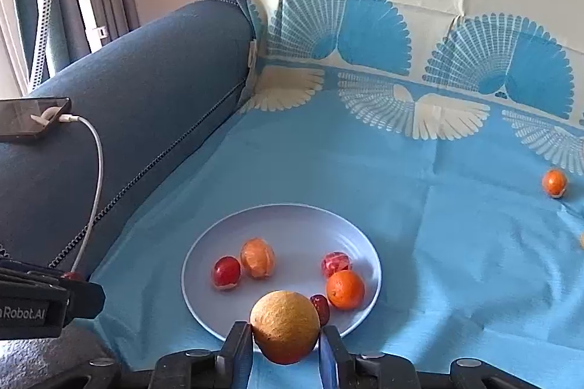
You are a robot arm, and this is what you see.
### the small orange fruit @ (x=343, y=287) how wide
About 3.6 cm across.

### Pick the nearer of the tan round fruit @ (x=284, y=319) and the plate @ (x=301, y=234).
The tan round fruit, it seems.

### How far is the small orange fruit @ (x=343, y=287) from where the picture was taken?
Close to 40.4 cm.

